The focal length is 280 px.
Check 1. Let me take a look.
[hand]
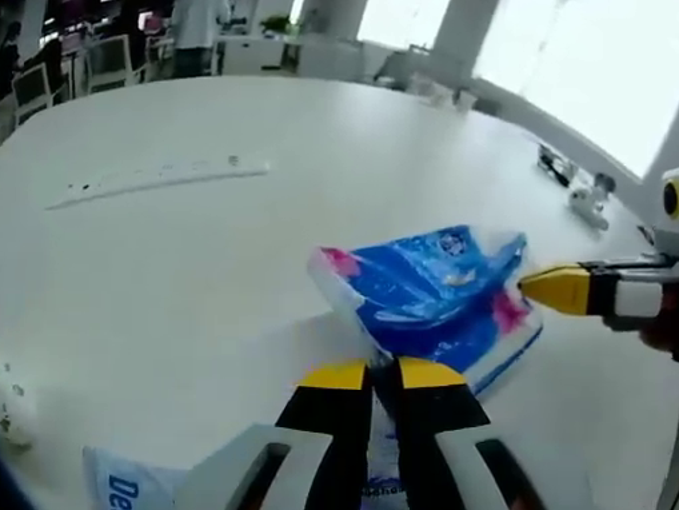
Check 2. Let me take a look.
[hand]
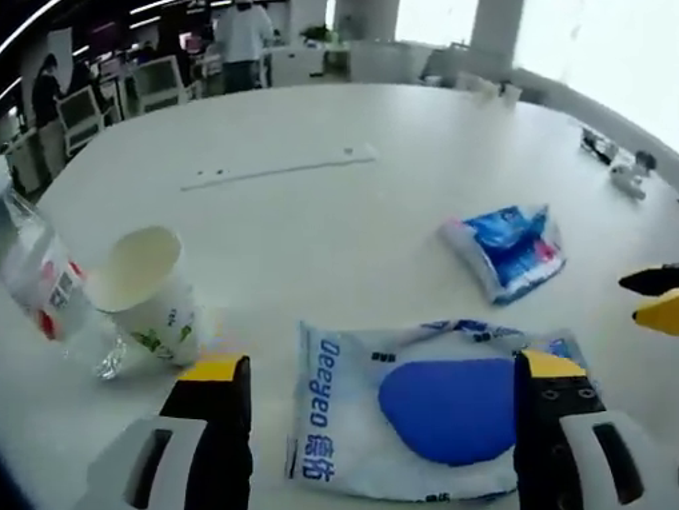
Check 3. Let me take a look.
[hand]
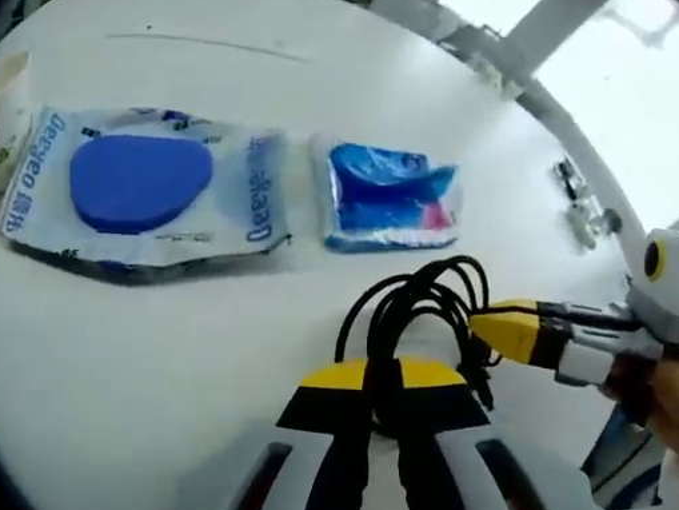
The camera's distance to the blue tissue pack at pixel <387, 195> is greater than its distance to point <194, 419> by 0.11 m.
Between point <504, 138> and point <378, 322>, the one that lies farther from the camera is point <504, 138>.
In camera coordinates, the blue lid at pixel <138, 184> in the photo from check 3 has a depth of 0.14 m.
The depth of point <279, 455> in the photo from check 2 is 0.14 m.
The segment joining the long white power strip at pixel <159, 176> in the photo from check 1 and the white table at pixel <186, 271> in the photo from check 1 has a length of 0.15 m.
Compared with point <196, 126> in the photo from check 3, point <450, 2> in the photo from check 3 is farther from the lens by 2.40 m.
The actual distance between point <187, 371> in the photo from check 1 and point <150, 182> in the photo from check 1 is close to 0.22 m.
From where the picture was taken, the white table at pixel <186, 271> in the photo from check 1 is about 0.19 m away.
